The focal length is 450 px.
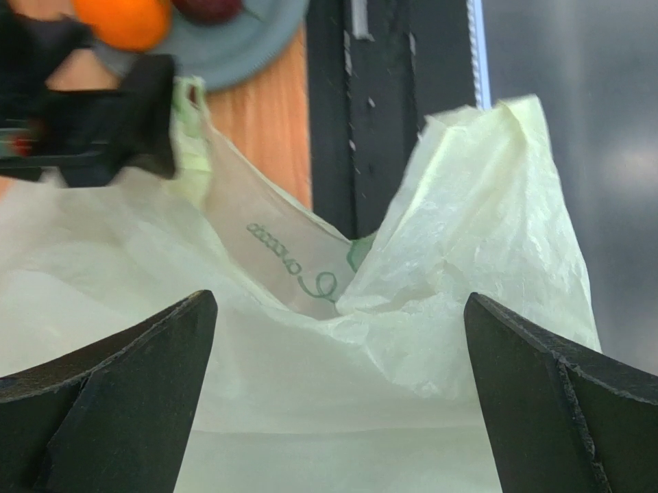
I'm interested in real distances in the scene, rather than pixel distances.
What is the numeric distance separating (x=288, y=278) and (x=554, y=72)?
0.308 m

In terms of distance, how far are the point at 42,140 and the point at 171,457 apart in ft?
0.480

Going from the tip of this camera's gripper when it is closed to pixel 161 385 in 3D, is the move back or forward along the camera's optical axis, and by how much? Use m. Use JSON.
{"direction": "back", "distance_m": 0.044}

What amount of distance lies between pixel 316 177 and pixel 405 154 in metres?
0.083

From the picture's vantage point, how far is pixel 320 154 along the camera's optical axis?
41.1 centimetres

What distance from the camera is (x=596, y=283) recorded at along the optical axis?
381 millimetres

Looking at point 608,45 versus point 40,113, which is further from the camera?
point 608,45

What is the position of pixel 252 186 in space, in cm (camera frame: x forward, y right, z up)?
(40.7, -6.9, 5.4)

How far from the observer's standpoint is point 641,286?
1.242 feet

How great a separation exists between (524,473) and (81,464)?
89 millimetres

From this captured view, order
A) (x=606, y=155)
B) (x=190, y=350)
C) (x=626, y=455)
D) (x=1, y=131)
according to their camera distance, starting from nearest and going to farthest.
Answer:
(x=626, y=455)
(x=190, y=350)
(x=1, y=131)
(x=606, y=155)

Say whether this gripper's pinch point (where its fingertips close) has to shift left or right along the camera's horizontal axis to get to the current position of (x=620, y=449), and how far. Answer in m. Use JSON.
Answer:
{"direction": "right", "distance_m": 0.040}

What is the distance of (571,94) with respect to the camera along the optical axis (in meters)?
0.399

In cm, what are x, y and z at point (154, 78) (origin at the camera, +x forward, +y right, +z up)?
(22.3, -8.6, 8.3)

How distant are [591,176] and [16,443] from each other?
44.1 centimetres

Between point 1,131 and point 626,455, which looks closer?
point 626,455

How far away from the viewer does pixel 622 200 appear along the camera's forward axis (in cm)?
38.7

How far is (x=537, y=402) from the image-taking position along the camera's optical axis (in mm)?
92

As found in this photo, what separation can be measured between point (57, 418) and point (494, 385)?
100mm

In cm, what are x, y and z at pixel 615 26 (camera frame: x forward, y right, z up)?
(40.4, 26.8, 20.6)

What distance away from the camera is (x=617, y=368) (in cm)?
8.6

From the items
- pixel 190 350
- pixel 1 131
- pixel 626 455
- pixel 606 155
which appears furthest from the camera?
pixel 606 155

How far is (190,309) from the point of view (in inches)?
4.97

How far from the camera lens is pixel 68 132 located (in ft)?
0.624

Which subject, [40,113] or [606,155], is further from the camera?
[606,155]

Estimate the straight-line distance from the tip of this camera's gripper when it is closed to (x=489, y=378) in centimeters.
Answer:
5.2

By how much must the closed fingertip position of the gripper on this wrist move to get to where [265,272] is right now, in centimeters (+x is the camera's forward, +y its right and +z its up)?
(25.0, -6.0, -0.3)
